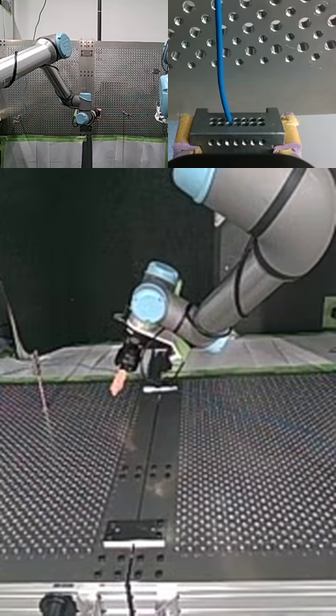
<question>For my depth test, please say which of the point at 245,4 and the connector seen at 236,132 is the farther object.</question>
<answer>the point at 245,4</answer>
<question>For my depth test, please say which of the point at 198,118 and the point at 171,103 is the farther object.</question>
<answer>the point at 171,103</answer>
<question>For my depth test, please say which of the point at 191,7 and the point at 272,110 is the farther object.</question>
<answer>the point at 191,7</answer>
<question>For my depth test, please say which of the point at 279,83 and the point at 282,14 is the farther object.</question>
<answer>the point at 279,83</answer>
